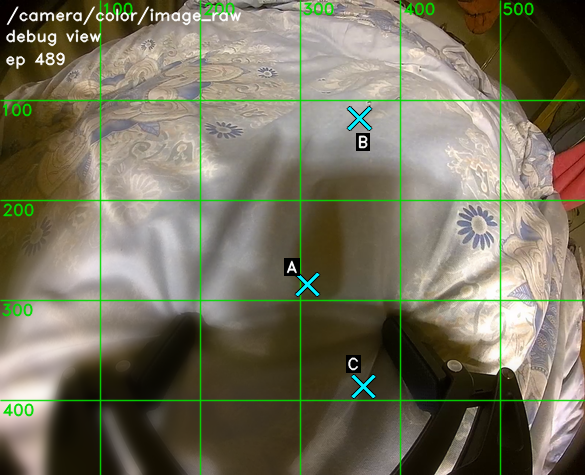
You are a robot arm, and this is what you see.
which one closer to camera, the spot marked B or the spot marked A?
Going with the spot marked A.
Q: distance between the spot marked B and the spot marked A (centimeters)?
Around 11.6 centimeters, point to point.
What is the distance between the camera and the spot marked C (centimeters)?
I'd estimate 7.9 centimeters.
